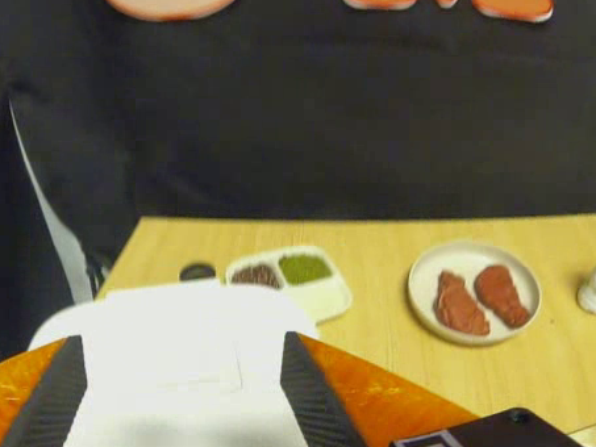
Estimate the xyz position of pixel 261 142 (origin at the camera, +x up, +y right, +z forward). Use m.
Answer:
(0.171, -0.066, 0.771)

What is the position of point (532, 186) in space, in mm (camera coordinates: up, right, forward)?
(66, 483, 759)

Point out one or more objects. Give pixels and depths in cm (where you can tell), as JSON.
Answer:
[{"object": "compartment tray", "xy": [290, 275], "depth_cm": 63.1}, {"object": "wooden table", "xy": [587, 356]}, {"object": "white rice cooker", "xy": [178, 435]}]

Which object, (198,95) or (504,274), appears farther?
(198,95)

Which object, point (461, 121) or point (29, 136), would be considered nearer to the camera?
point (461, 121)

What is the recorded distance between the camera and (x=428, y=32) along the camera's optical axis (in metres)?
0.593

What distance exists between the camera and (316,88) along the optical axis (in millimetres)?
685

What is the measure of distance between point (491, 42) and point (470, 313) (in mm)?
469

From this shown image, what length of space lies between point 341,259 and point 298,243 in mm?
84

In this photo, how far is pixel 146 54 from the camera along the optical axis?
669 mm

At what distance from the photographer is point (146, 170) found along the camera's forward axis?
2.804 feet

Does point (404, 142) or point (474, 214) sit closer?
point (404, 142)

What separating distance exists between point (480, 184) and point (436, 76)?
257mm

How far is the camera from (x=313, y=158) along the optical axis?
78.0cm

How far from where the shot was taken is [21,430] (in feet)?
0.250

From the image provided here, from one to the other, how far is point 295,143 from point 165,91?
0.270m

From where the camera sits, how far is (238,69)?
2.211 feet

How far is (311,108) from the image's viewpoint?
2.334 ft
